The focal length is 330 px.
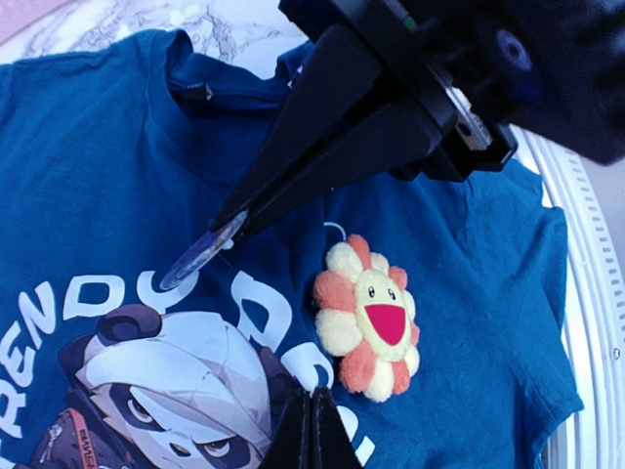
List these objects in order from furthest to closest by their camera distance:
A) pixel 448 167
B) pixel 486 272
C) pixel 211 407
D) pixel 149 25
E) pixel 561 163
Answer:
pixel 561 163, pixel 149 25, pixel 486 272, pixel 448 167, pixel 211 407

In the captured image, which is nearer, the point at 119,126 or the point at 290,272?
the point at 290,272

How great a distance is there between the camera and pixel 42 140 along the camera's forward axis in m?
0.17

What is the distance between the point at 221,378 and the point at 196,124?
138 mm

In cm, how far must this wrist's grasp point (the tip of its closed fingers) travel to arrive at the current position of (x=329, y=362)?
2.8

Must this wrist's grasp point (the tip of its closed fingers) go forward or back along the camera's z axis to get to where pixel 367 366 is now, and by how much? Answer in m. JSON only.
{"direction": "forward", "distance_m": 0.027}

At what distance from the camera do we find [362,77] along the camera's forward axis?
87 mm

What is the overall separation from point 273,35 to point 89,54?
15.0 centimetres

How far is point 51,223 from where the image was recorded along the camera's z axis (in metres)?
0.14

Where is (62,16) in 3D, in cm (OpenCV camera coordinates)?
(-25.5, -22.0, 23.0)

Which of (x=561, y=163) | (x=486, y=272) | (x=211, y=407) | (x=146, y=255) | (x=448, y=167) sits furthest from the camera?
(x=561, y=163)

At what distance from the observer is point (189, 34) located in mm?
229

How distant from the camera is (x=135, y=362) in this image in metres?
0.10

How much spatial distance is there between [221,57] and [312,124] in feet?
0.57

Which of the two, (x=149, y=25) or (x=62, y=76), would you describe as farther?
(x=149, y=25)

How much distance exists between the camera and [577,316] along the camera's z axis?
196mm

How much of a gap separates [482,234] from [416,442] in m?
0.12

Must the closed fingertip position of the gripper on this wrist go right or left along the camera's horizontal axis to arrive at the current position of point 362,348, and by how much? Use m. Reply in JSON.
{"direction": "right", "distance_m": 0.021}

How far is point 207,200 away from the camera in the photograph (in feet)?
0.52

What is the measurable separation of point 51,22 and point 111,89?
176 millimetres

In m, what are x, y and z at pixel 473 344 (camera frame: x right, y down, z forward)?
(0.087, 0.062, 0.155)

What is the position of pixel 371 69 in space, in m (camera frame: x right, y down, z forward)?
(0.018, -0.045, 0.086)

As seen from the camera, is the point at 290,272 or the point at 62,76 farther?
the point at 62,76

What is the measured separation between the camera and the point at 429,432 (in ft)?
0.44

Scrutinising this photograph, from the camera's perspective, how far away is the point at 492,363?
15.2 cm

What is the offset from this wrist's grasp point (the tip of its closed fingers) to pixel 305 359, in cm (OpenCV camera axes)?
(-0.2, -0.6, 2.1)

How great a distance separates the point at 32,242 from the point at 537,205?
1.069 ft
